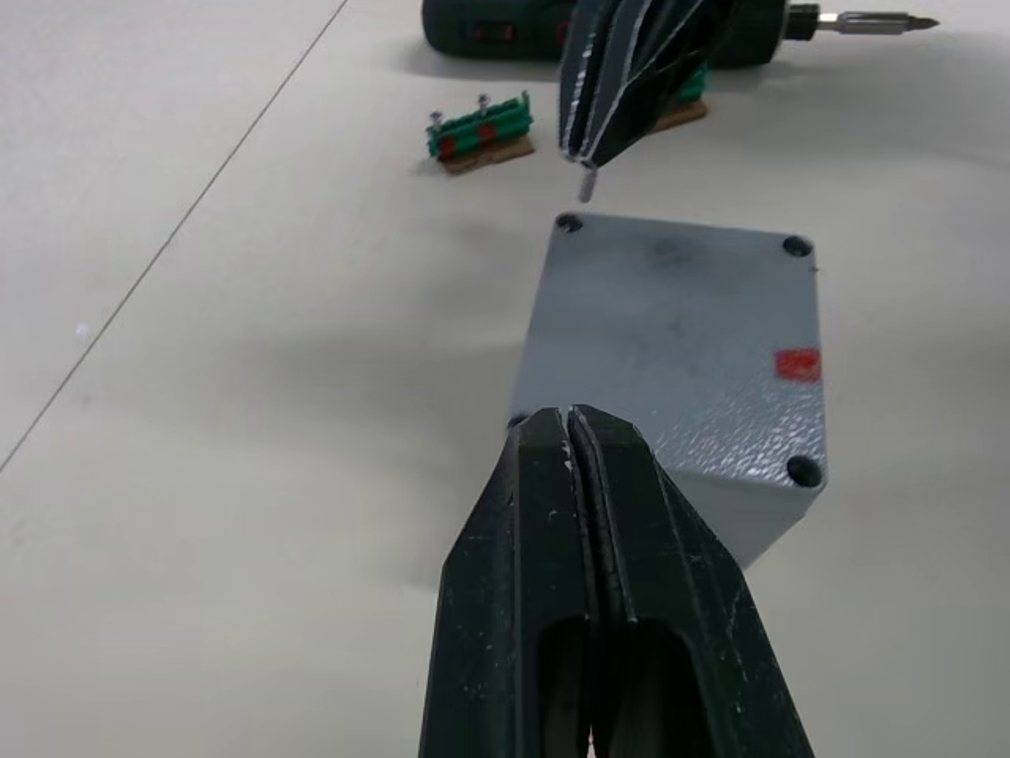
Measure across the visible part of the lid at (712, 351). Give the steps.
Actual size ≈ 6.4 cm
Endpoints: (531, 326), (820, 367)
Size in the image = √((820 - 531)² + (367 - 326)²) = 292 px
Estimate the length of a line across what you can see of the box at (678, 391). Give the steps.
Actual size ≈ 6.5 cm
Endpoints: (517, 375), (824, 406)
Size in the image = √((824 - 517)² + (406 - 375)²) = 309 px
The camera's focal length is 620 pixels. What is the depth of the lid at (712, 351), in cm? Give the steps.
Distance = focal length × actual size / size in the image = 620 × 6.4 / 292 = 13.6 cm
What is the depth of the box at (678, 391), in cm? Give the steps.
Distance = focal length × actual size / size in the image = 620 × 6.5 / 309 = 13.0 cm
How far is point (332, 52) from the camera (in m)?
0.322
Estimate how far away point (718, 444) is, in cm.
12.5
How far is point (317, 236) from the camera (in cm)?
25.4
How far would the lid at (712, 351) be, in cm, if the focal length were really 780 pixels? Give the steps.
Distance = focal length × actual size / size in the image = 780 × 6.4 / 292 = 17.1 cm
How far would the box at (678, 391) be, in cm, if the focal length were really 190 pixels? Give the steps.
Distance = focal length × actual size / size in the image = 190 × 6.5 / 309 = 4.0 cm
